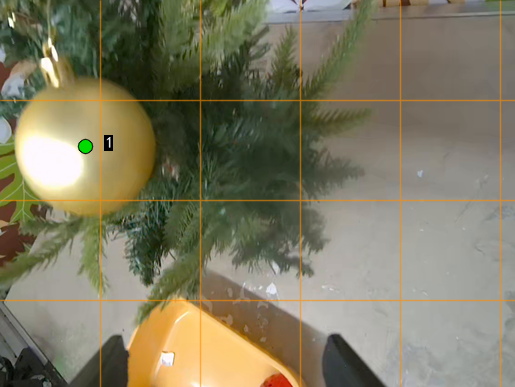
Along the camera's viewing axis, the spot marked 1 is 12.1 cm out.
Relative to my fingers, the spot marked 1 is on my left.
